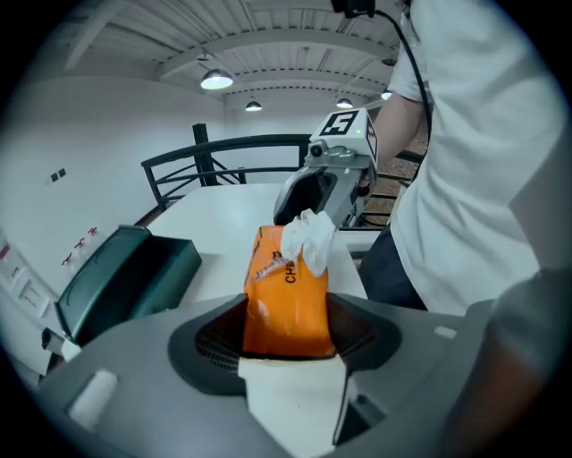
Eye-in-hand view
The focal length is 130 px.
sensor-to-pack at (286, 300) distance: 8.6 centimeters
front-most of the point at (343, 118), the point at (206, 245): The point at (343, 118)
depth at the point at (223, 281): 20.6 centimeters
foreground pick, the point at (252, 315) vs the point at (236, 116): The point at (252, 315)
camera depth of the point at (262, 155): 363.7 centimeters
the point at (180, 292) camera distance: 17.1 centimeters
